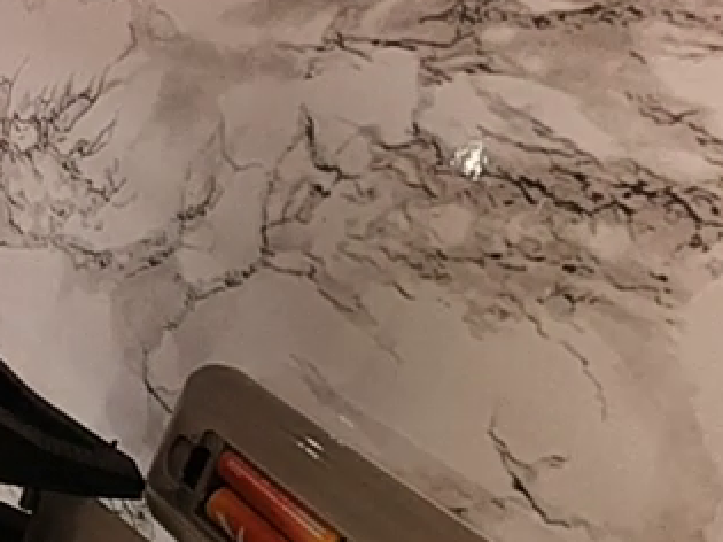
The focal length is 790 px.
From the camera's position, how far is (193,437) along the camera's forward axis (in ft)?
0.652

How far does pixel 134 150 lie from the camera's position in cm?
28.8

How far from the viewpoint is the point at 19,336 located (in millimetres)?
306

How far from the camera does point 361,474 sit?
17.4cm

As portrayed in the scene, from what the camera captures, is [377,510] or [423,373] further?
[423,373]

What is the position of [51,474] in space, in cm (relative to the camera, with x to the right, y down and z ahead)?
(-6.7, 4.4, 16.0)

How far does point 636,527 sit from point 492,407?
0.043 m

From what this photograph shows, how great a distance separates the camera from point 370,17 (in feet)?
0.762

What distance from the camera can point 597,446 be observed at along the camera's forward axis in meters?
0.160

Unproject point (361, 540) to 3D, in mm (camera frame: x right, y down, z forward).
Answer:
(0, 57, 162)

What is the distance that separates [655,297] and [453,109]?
0.076m

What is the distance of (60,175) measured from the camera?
318 mm

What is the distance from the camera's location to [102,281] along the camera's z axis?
0.279m

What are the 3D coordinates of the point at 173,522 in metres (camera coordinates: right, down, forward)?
(-0.050, 0.067, 0.201)

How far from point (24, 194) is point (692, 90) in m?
0.283

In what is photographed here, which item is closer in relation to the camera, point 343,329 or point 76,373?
point 343,329

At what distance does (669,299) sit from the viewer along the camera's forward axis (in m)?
0.159

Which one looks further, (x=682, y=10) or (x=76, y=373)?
(x=76, y=373)

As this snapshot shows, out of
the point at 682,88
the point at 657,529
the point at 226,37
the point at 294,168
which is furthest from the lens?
the point at 226,37

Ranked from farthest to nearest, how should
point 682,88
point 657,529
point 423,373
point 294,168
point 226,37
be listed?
point 226,37, point 294,168, point 423,373, point 682,88, point 657,529

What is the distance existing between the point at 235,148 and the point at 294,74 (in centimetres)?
3.1

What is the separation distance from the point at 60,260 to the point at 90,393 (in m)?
0.063

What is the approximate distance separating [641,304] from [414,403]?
0.196ft
